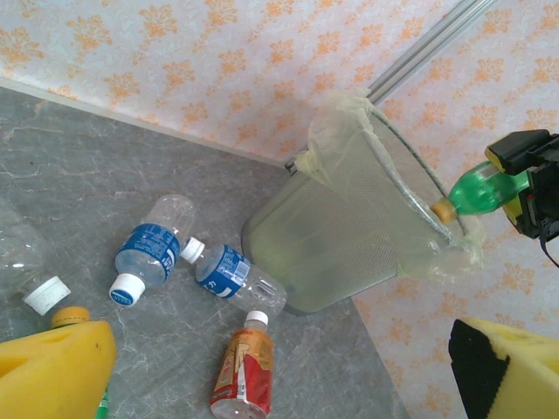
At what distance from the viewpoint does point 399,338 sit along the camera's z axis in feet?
2.39

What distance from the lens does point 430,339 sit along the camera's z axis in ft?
2.25

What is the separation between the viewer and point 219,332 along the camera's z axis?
454mm

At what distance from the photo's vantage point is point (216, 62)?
590 mm

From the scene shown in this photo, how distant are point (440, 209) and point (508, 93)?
377 mm

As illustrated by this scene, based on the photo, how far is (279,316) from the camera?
21.71 inches

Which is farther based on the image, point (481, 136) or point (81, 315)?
point (481, 136)

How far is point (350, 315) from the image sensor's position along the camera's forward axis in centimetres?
69.3

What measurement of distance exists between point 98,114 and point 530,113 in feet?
2.46

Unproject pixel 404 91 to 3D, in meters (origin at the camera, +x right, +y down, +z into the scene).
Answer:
(0.294, -0.271, 0.776)

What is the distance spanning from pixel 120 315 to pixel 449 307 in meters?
0.60

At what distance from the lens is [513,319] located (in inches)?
23.85

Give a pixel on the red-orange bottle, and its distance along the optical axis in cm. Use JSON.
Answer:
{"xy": [240, 380], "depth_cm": 37.0}

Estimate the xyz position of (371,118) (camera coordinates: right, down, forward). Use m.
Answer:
(0.161, -0.153, 0.571)

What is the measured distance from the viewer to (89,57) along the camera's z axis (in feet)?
1.63

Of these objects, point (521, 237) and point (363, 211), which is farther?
point (521, 237)

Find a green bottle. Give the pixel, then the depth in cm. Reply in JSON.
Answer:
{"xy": [489, 186], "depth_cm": 41.1}

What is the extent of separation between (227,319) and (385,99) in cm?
61.6

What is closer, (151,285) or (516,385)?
(516,385)
